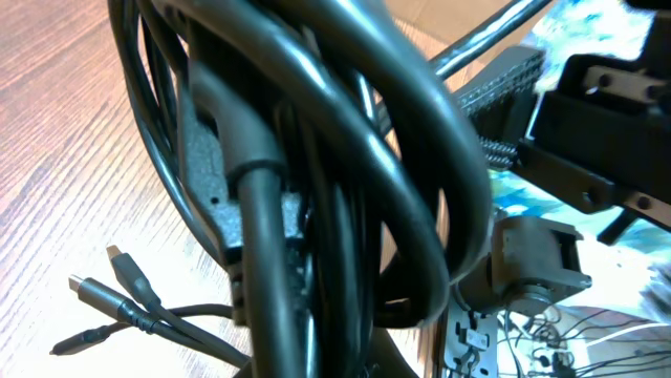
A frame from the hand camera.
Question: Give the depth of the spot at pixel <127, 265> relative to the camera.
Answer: 34.4 cm

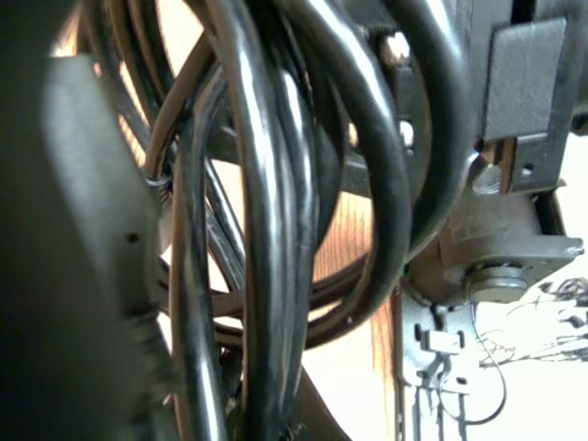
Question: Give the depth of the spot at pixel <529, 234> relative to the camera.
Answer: 26.5 cm

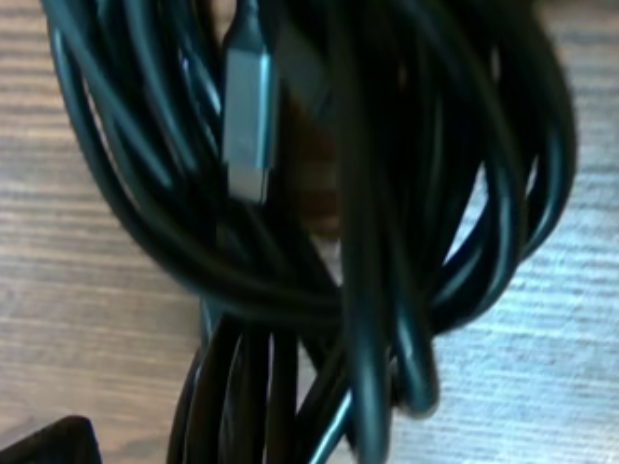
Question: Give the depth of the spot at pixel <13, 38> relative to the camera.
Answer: 12.8 cm

